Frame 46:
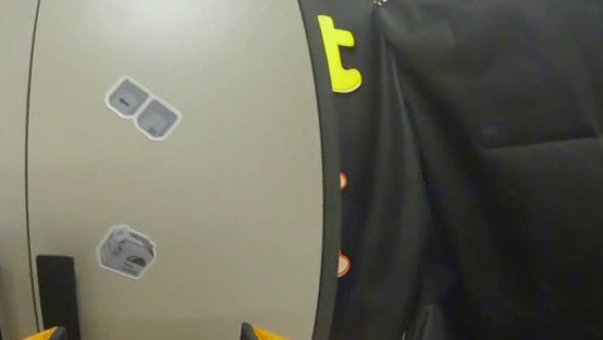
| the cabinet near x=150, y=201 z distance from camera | 9.5 inches |
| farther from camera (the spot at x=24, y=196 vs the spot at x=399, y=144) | The spot at x=399, y=144 |
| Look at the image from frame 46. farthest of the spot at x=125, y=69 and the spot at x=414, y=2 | The spot at x=414, y=2 |
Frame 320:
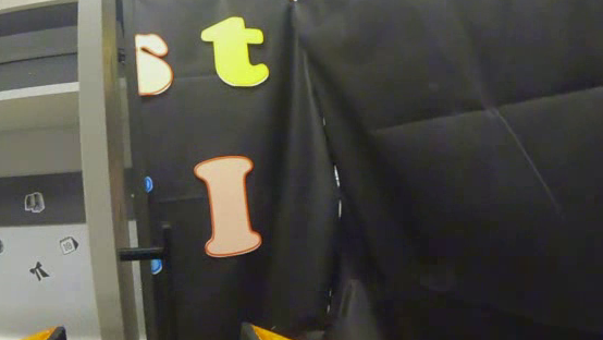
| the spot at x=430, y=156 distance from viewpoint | 27.4 inches |
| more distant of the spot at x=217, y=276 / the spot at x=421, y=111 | The spot at x=217, y=276 |
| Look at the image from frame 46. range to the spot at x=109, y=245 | 9.0 inches |
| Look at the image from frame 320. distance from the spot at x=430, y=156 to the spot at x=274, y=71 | 23.2 inches |
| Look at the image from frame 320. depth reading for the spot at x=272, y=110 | 40.7 inches |
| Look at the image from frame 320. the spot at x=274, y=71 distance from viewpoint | 41.9 inches |
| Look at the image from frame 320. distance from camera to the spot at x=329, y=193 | 39.6 inches |
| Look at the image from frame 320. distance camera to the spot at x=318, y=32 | 39.6 inches |
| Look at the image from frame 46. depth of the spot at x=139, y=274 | 9.3 inches |
